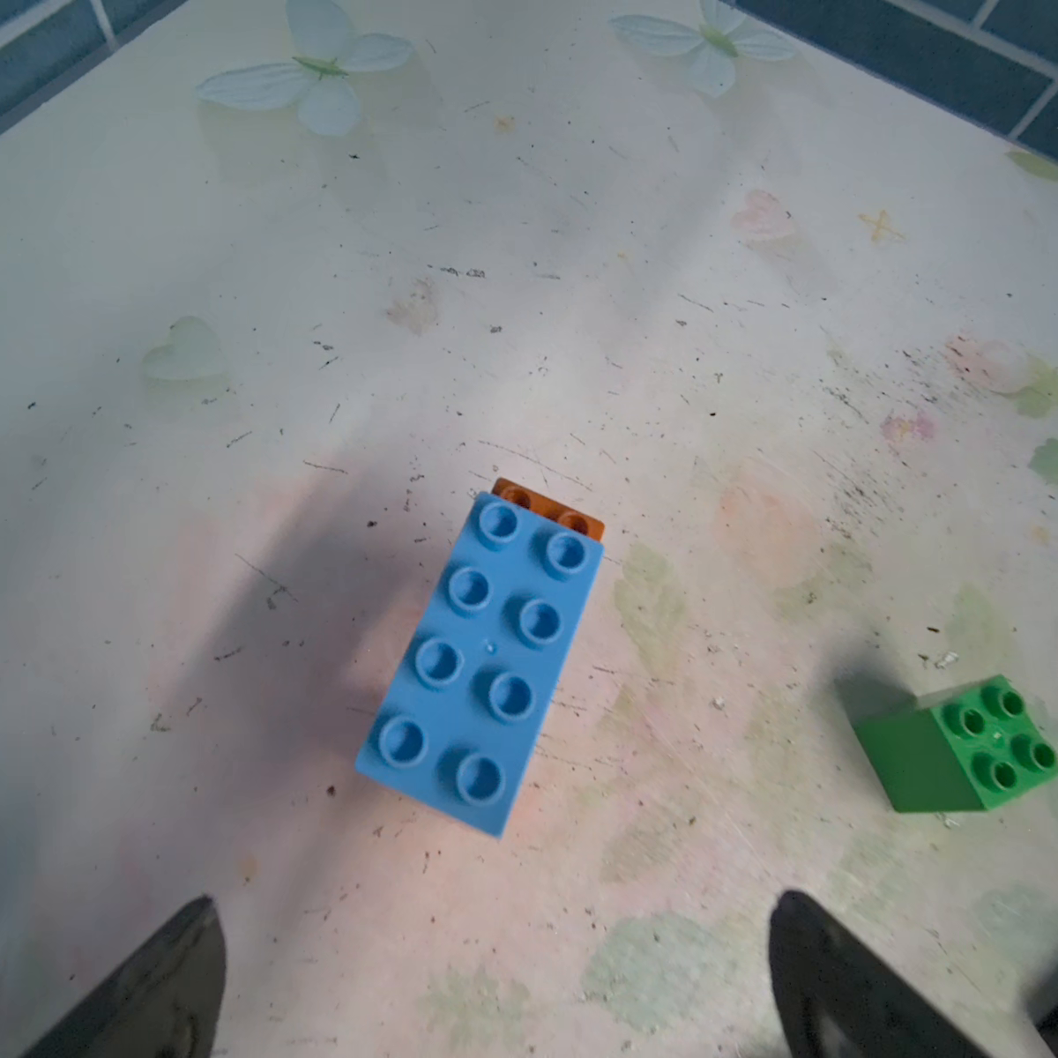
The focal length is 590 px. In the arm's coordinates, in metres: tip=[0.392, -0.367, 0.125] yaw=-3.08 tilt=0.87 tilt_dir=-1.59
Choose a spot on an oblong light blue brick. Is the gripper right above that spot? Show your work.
Oblong light blue brick: at (483, 661)
Where the gripper would land: (465, 866)
Offset right in the picture ≈ -0.002 m
Offset up in the picture ≈ 0.039 m
Picture right, in the arm's axes = (cos(yaw), sin(yaw)) = (cos(-3.08), sin(-3.08)) = (-0.998, -0.062)
Picture up, in the arm's axes = (-sin(yaw), cos(yaw)) = (0.062, -0.998)
Move = offset right × picture right + offset up × picture up = -0.002 × (-0.998, -0.062) + 0.039 × (0.062, -0.998) = (0.004, -0.039) m
New position = tip + move = (0.392, -0.367) + (0.004, -0.039) = (0.396, -0.406) m
Distance to move = √(0.004² + (-0.039)²) = 0.039 m
Lined up (within 0.02 m)? 0.039 ≥ 0.02, so no
